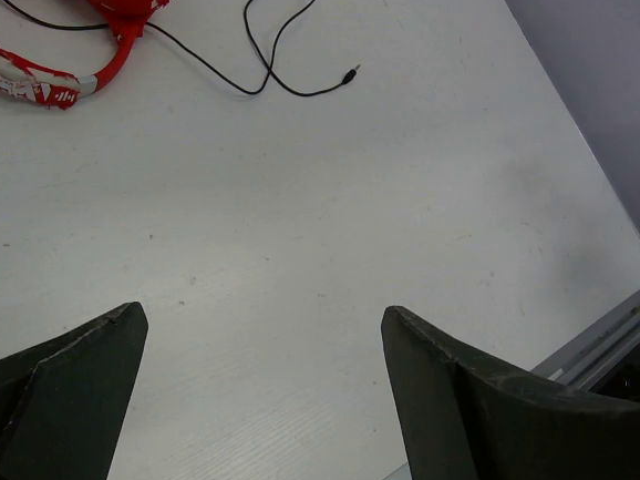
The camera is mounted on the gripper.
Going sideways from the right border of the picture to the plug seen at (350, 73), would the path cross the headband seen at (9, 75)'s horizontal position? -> No.
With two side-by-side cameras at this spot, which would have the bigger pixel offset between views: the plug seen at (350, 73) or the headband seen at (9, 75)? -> The headband.
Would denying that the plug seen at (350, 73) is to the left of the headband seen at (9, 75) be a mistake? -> No.
